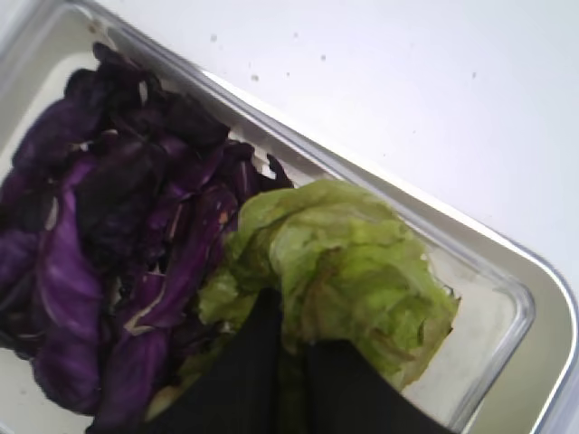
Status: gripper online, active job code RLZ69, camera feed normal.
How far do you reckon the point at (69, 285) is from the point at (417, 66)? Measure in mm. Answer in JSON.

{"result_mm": 169}

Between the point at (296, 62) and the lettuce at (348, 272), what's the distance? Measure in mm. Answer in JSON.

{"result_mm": 128}

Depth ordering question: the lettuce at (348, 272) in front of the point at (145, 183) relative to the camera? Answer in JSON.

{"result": true}

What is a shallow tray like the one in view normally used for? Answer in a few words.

Holding or carrying items

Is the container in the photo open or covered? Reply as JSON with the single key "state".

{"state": "open"}

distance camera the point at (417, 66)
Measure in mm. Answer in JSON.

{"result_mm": 193}

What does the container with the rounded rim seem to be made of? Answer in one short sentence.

It seems to be made of metal.

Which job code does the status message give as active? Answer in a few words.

Job code RLZ69

